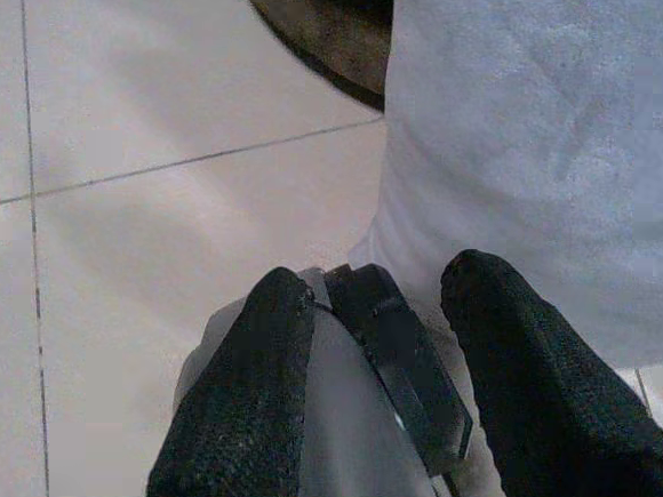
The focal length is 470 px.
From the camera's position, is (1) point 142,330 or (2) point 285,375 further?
(1) point 142,330

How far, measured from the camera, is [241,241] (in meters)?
0.521

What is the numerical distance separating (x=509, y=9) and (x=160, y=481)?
140mm

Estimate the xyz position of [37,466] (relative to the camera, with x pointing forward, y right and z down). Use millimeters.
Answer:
(494, -311, 231)

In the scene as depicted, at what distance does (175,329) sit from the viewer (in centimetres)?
51.0

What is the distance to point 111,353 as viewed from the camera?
511mm

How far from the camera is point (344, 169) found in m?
0.519

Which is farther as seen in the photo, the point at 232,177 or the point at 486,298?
the point at 232,177

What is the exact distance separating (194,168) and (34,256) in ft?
0.690

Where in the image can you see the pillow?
(546, 144)

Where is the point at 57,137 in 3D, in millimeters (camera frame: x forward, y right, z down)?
(570, -329, -133)

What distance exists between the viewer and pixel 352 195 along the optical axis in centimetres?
51.3

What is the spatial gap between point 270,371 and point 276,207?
462mm

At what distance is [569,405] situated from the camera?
6.0 centimetres

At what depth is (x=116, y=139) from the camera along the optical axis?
22.11 inches

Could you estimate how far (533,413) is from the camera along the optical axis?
0.216 ft

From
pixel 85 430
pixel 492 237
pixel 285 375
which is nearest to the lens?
pixel 285 375

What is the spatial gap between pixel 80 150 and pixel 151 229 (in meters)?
0.137
